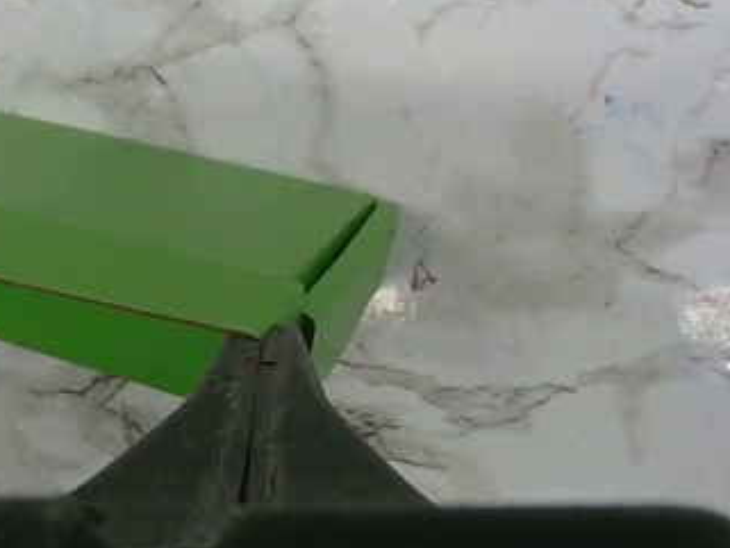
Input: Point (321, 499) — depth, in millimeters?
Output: 81
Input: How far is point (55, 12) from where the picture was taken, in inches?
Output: 9.5
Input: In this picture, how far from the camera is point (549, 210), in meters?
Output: 0.227
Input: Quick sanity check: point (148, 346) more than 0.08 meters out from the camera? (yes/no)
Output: Yes
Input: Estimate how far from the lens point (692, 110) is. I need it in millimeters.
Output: 216
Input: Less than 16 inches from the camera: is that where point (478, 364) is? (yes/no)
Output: Yes
